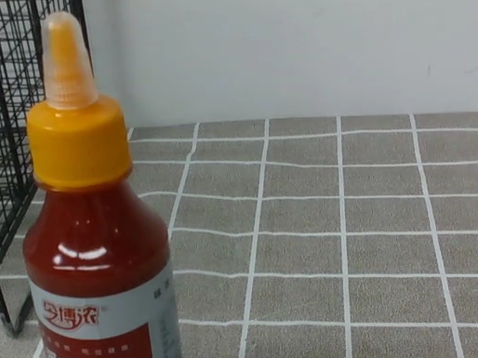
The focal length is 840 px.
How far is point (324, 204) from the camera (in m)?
0.490
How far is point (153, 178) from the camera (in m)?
0.532
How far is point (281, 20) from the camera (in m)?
0.553
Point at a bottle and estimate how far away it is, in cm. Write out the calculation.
Pixel: (97, 242)
Edge pixels: (23, 252), (167, 235)
Apparent span = sqrt((167 - 23)^2 + (252 - 235)^2) = 145 px
True span: about 4.9 cm
Depth = focal length * true span / apparent span = 840 * 4.9 / 145 = 28.4 cm
